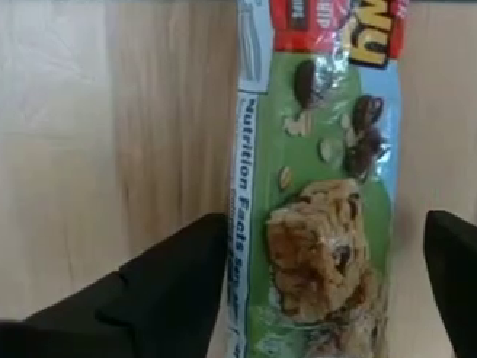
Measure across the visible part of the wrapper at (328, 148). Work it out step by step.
Physical size ≈ 3.1 cm
Endpoints: (236, 147), (398, 149)
Size in the image = √((398 − 236)² + (149 − 147)²) = 162 px
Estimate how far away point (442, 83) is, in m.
0.121
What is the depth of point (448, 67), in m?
0.121
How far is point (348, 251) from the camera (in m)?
0.091
